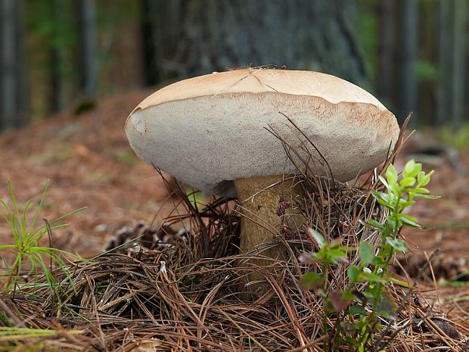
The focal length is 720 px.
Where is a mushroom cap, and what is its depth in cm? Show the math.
Position in the image: (243, 119)
Edge pixels: (125, 130), (398, 126)
Apparent span = √((398 - 125)² + (130 - 126)²) = 273 px
Actual span ≈ 13.2 cm
Distance from the camera = focal length × actual span / apparent span = 720 × 13.2 / 273 = 34.8 cm
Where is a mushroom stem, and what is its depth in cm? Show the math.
Position in the image: (265, 210)
Edge pixels: (256, 263), (274, 176)
Apparent span = √((274 - 256)² + (263 - 176)²) = 89 px
Actual span ≈ 4.9 cm
Distance from the camera = focal length × actual span / apparent span = 720 × 4.9 / 89 = 39.6 cm
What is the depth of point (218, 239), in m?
0.424
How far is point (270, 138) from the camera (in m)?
0.352
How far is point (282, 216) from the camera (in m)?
0.387
